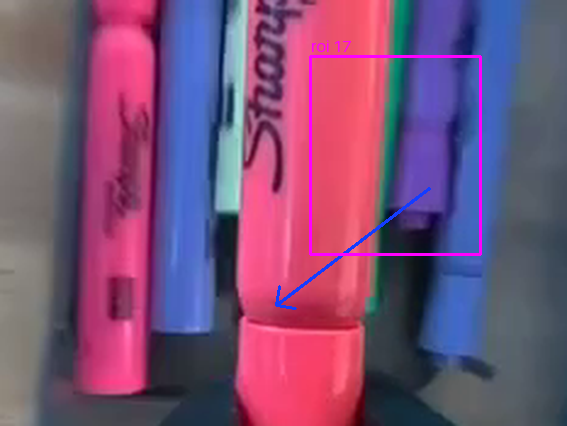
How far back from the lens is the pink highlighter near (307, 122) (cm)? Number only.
8.8
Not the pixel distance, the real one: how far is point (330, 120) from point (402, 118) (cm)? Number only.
14.3
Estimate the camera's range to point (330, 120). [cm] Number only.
8.9
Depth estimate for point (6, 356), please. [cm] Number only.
21.4
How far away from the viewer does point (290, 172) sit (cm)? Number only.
8.9
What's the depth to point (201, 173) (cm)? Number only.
20.7
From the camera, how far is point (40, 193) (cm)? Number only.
21.5
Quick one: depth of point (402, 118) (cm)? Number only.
22.8
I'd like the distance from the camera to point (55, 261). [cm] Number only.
21.7
